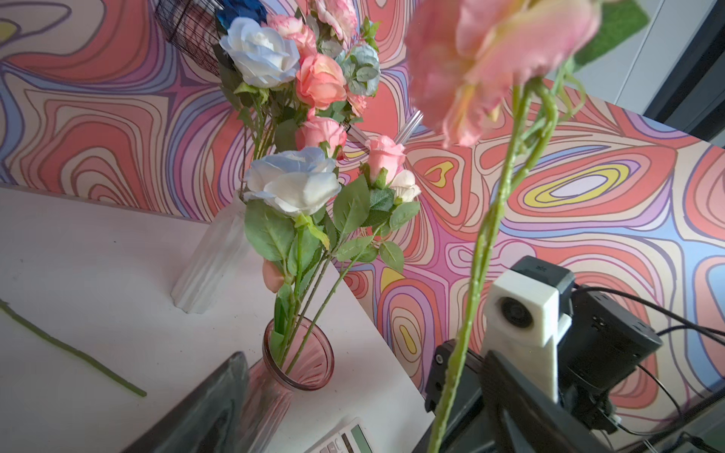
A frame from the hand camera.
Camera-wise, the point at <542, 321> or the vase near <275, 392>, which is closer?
The point at <542, 321>, by the look of it.

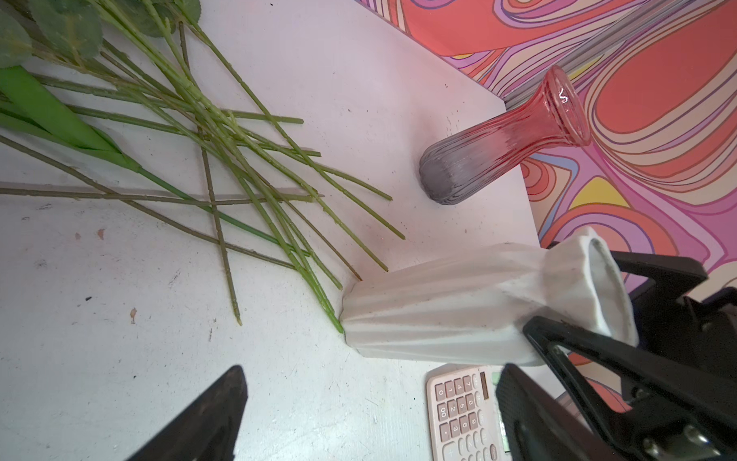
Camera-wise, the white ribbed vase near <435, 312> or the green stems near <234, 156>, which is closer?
The white ribbed vase, by the look of it.

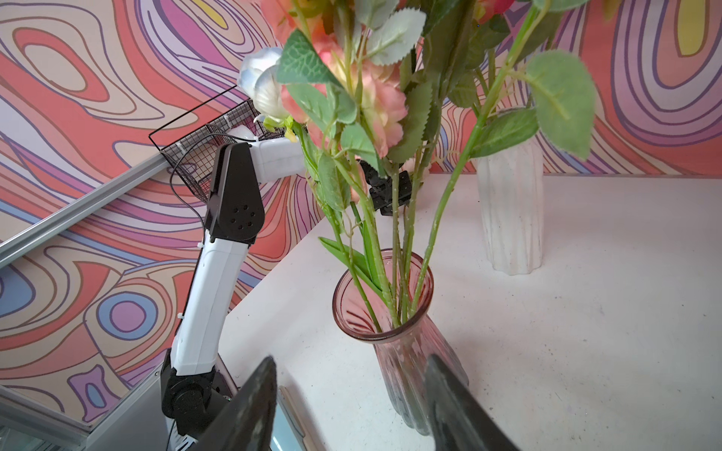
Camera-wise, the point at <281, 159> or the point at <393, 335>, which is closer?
The point at <393, 335>, by the look of it.

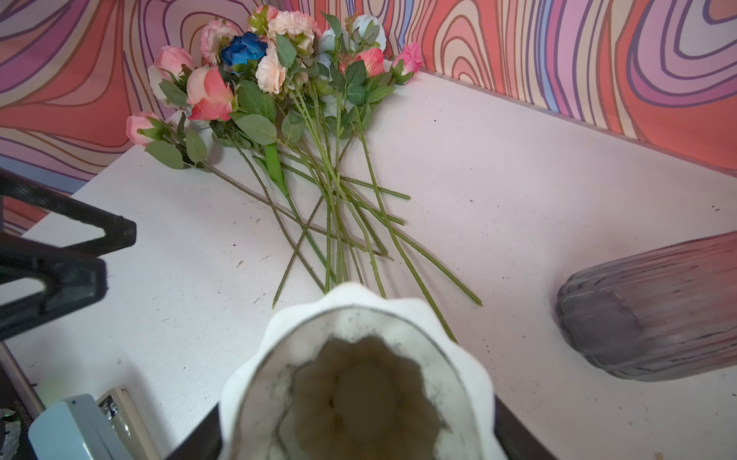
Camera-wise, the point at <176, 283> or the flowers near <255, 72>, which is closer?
The point at <176, 283>, by the look of it.

